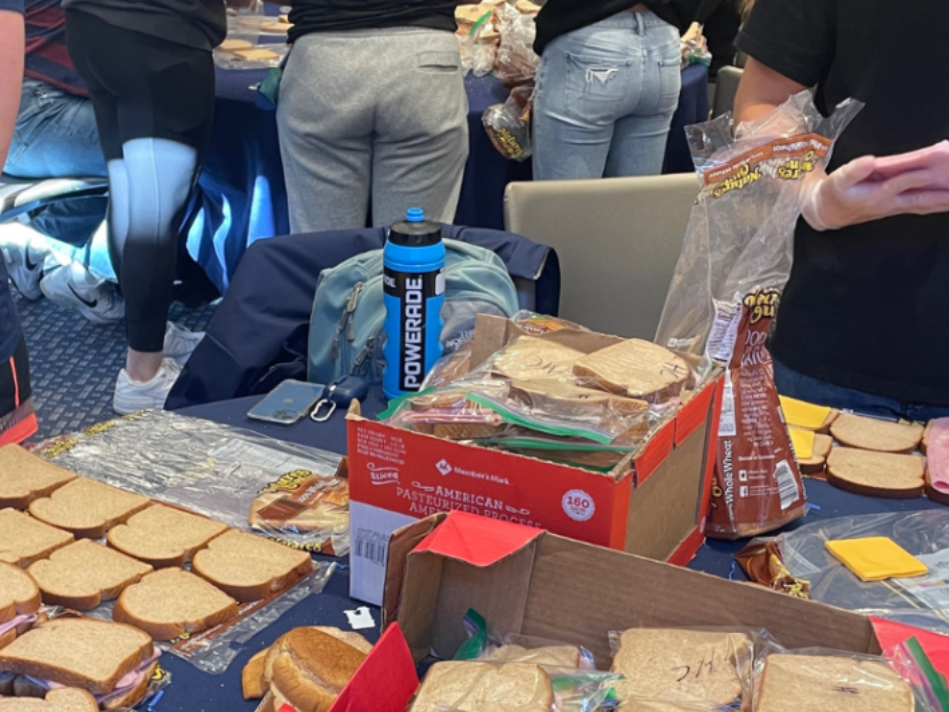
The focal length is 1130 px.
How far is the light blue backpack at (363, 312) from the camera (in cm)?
170.1
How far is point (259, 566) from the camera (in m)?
1.101
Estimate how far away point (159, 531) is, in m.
1.143
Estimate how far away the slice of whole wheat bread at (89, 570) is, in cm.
107.3
